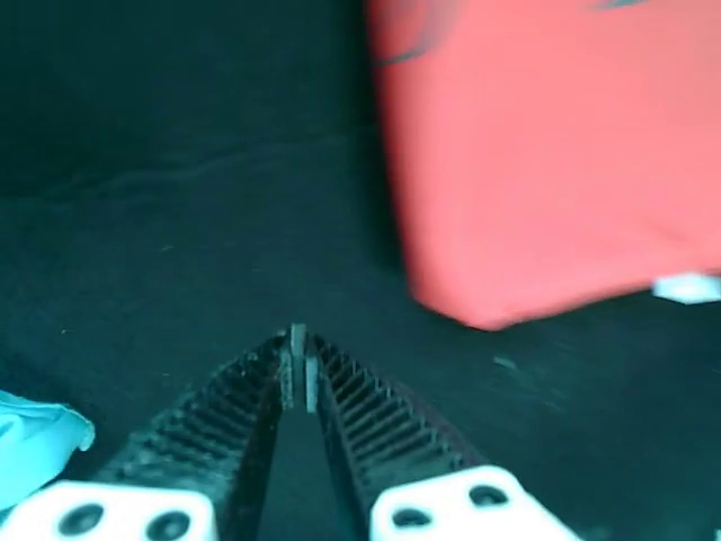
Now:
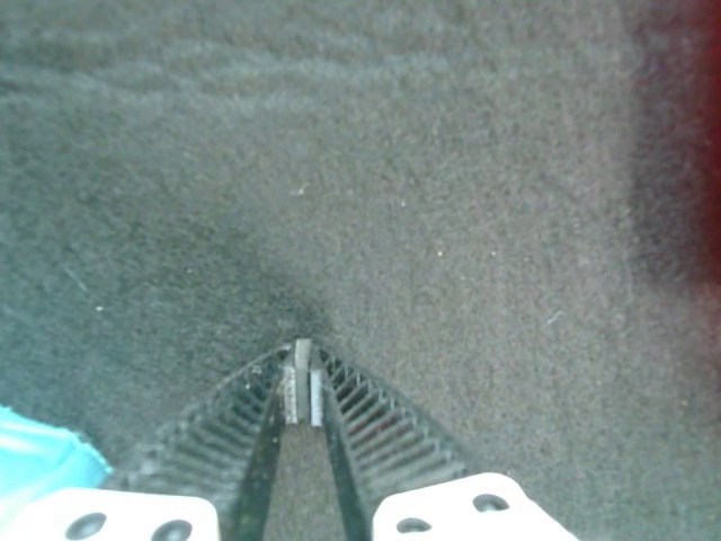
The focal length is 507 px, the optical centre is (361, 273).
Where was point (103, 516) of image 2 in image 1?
on the gripper
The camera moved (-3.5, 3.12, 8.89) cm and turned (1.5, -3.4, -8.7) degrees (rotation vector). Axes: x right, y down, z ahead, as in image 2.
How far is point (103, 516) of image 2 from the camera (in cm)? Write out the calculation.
In image 1: it moves with the camera, so can't triangulate
Depth by eye ~ 7.1 cm
